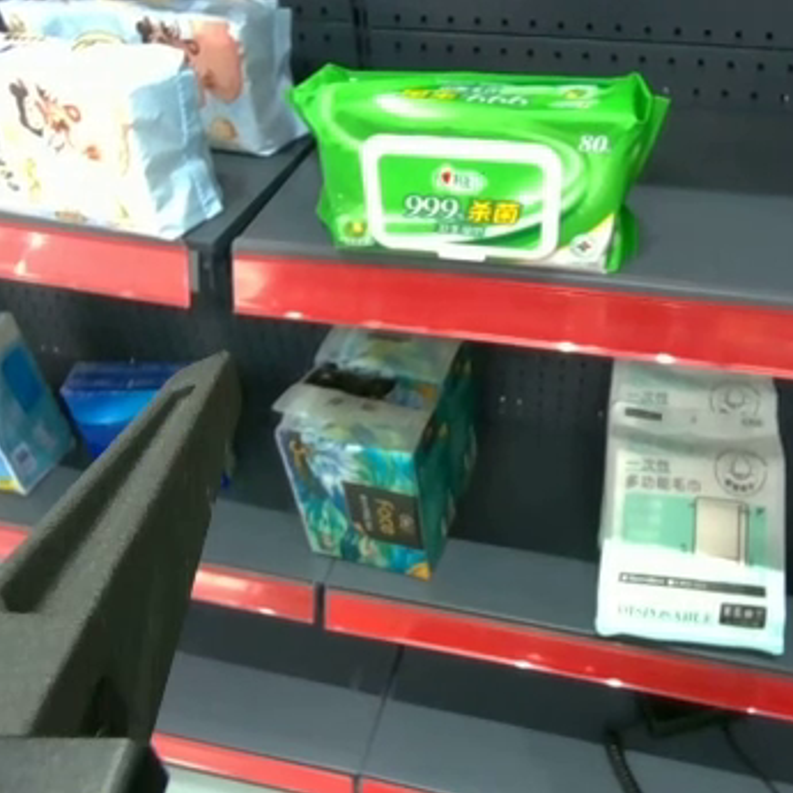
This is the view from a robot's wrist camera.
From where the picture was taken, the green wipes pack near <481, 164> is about 41.7 cm away.
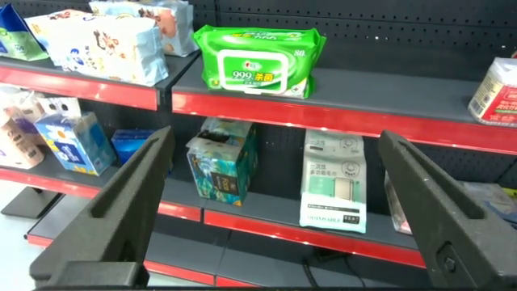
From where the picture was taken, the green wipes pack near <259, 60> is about 41.6 cm away.
